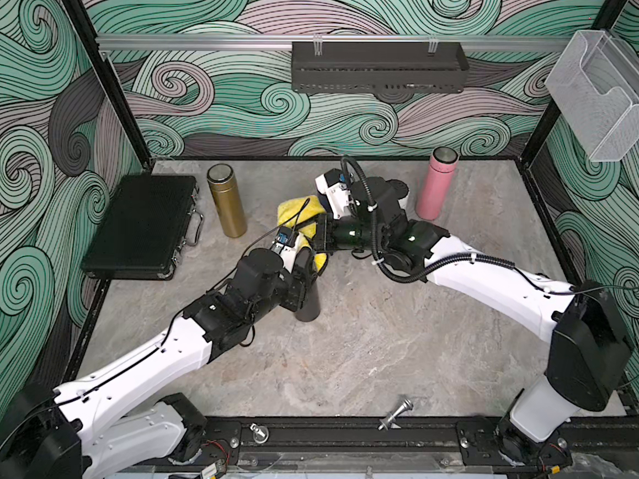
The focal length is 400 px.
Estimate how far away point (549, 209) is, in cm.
116.8
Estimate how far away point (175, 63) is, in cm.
103.3
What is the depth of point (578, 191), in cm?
104.5
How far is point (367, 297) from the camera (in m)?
0.947
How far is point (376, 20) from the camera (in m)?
0.948
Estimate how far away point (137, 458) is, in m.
0.566
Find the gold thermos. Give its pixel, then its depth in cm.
(221, 180), 89.8 cm
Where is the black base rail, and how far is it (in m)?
(233, 443), 0.742 m
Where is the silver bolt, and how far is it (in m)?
(406, 405), 0.772 m
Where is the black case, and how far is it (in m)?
(144, 229), 1.002 m
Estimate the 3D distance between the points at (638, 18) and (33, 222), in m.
1.321
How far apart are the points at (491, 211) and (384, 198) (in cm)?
63.4
